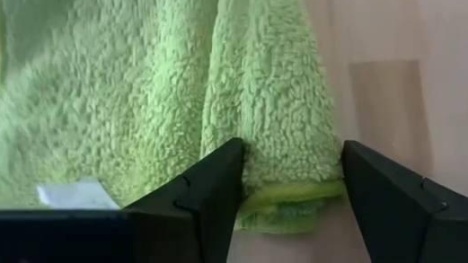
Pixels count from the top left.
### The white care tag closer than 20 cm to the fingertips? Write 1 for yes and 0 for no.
1

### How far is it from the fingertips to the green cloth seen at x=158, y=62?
About 7.7 cm

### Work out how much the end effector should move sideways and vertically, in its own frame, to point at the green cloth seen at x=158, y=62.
6.2 cm to the left, 2.8 cm up

